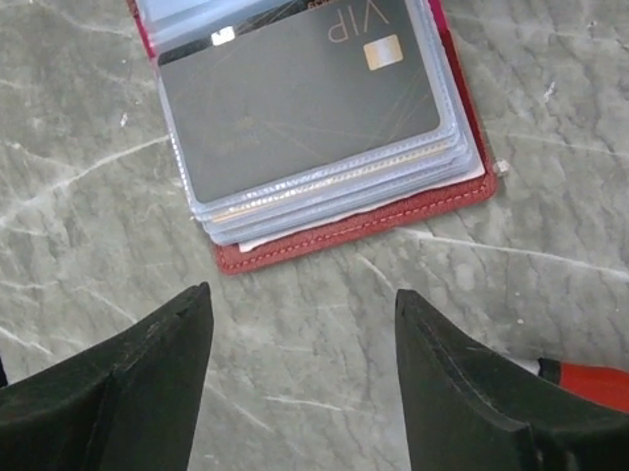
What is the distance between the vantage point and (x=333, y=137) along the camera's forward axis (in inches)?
7.23

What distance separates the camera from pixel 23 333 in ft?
0.83

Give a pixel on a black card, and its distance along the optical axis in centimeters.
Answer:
(300,94), 18.5 centimeters

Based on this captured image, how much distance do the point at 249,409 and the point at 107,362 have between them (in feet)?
0.50

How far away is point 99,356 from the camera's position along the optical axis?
96 mm

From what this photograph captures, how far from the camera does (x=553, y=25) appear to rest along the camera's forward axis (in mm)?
184

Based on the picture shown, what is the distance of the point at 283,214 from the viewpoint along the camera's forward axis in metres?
0.20

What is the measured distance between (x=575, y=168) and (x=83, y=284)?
0.20 meters

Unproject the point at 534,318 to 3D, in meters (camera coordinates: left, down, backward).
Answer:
(-0.079, 0.030, -0.205)

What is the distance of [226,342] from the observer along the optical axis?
232 mm

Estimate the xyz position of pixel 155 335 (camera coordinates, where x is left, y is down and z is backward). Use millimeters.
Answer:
(30, 19, -107)

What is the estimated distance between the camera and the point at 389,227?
7.92 inches

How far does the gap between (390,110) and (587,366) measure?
116mm

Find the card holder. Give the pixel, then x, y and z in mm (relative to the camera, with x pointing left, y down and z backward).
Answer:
(353,222), at (-14, -5, -201)

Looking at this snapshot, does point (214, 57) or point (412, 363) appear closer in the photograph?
point (412, 363)

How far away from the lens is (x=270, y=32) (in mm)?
186

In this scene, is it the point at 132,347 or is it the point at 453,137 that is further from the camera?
the point at 453,137

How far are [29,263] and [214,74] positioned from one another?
0.397 ft

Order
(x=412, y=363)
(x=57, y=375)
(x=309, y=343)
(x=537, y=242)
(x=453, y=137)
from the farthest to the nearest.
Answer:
(x=309, y=343) → (x=537, y=242) → (x=453, y=137) → (x=412, y=363) → (x=57, y=375)
